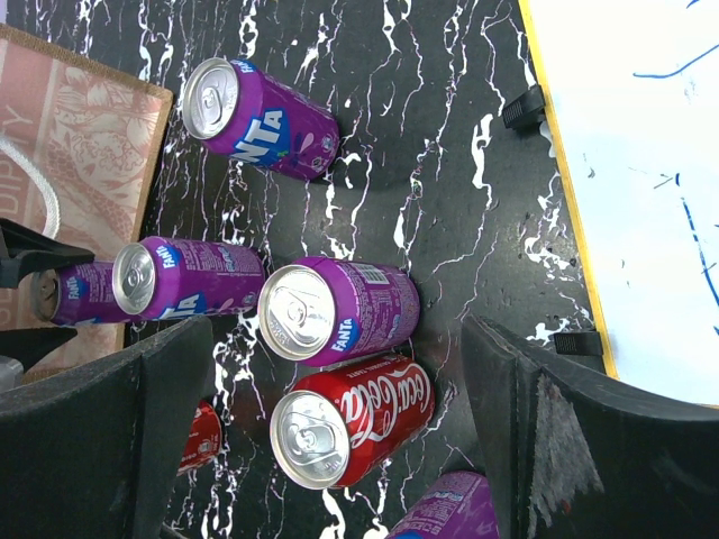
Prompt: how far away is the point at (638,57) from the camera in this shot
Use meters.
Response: It's about 0.215 meters away.

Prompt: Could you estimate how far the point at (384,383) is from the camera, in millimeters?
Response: Looks like 272 millimeters.

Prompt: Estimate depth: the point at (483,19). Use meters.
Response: About 0.315 meters from the camera.

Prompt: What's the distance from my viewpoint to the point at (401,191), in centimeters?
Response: It's 34.5 centimeters away.

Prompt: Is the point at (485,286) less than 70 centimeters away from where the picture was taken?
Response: yes

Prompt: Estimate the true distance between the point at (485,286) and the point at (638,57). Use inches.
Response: Straight line: 6.2 inches.

